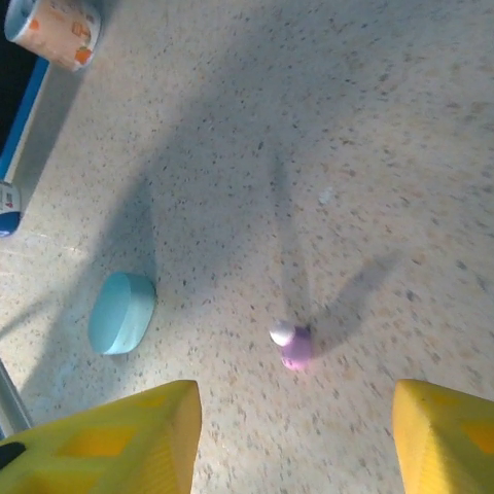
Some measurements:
hey, in this photo is the closed light blue case at pixel x=121, y=312 on the left or right side of the purple earbud?
(1) right
(2) left
2
Would 20cm of travel straight ahead put the fingertips short of the purple earbud?
(1) No
(2) Yes
1
Advancing 20cm: do the gripper fingertips stop short of the closed light blue case at pixel x=121, y=312?
(1) Yes
(2) No
2
